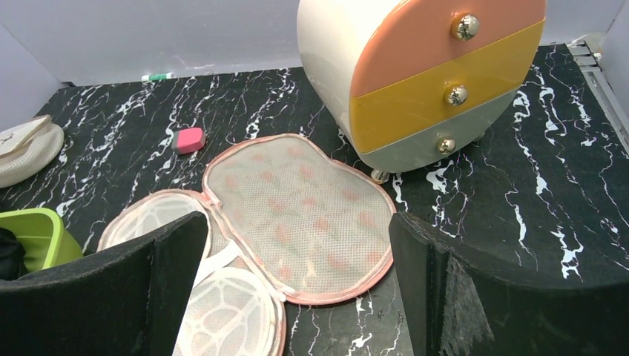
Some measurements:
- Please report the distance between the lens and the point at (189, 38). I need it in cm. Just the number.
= 67.1
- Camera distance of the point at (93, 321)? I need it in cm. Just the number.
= 7.0
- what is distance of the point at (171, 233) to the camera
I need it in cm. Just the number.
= 11.1
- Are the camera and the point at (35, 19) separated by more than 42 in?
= no
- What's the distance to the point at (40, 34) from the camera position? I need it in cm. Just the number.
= 71.2
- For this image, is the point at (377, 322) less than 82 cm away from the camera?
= yes
